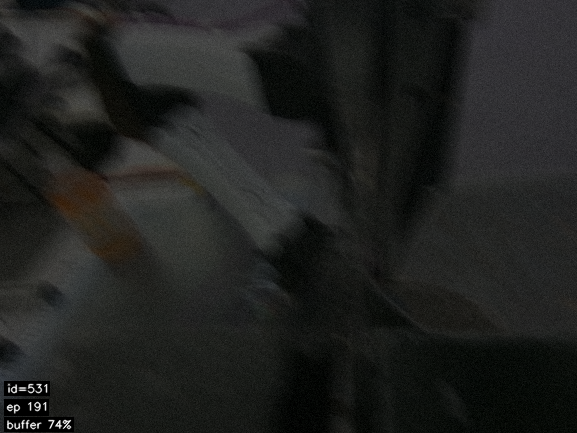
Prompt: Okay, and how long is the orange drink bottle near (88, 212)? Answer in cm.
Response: 20.2cm

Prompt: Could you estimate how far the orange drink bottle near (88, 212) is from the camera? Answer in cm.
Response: 64.7cm

